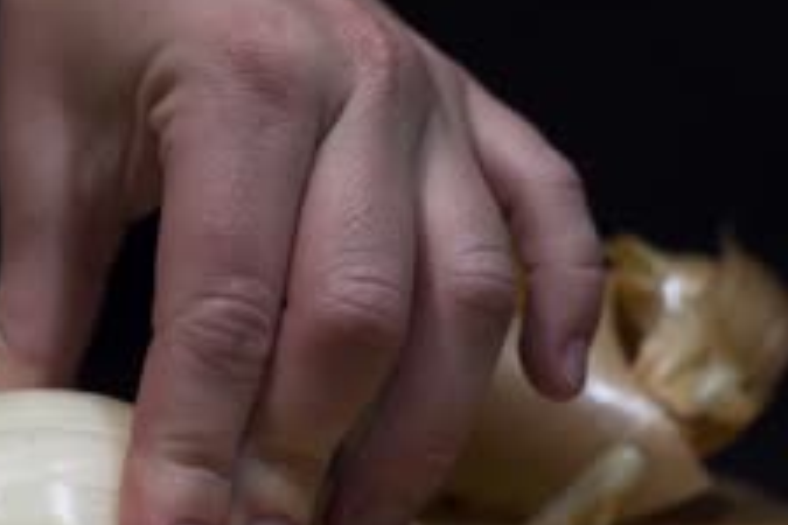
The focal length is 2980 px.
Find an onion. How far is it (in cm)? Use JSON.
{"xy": [639, 386], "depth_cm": 60.8}
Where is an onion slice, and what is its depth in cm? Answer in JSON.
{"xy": [1, 502], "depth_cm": 51.0}
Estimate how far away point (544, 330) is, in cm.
54.6
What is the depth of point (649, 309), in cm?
63.1
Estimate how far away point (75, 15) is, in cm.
55.4
